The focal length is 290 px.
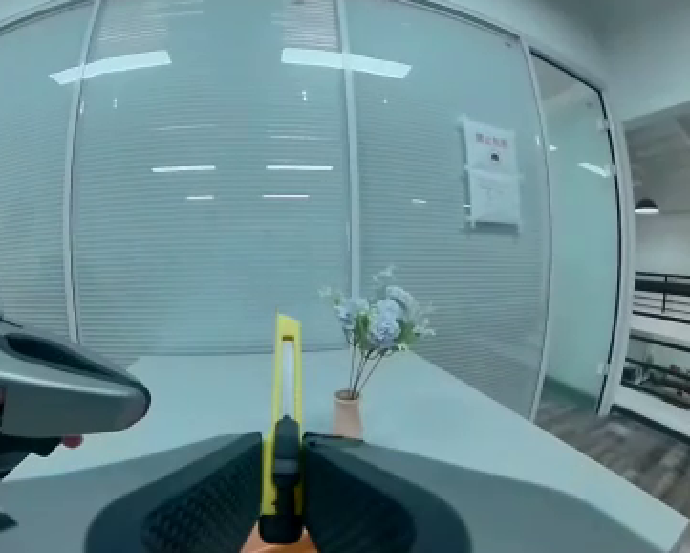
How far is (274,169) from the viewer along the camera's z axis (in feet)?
3.405

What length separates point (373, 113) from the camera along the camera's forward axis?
115.2 centimetres

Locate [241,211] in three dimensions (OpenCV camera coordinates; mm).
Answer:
(-375, -246, 1008)

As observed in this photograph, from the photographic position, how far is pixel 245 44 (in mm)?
982

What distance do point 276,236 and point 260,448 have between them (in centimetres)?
100.3

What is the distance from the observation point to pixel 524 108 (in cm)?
143.8

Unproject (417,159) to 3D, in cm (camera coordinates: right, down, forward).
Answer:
(32.1, -49.7, 122.1)

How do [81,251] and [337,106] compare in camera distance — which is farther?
[337,106]

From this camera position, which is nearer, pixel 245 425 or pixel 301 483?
pixel 301 483

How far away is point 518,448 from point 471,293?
92.1 centimetres

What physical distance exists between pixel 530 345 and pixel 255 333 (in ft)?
4.781

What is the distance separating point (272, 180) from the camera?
103.7 centimetres

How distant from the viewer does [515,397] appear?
1499 mm

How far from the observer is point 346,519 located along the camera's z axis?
0.072 meters

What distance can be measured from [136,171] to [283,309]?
78.7 cm

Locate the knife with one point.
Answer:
(283, 379)

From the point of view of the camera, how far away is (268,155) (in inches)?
40.53

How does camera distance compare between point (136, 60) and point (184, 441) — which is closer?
point (184, 441)
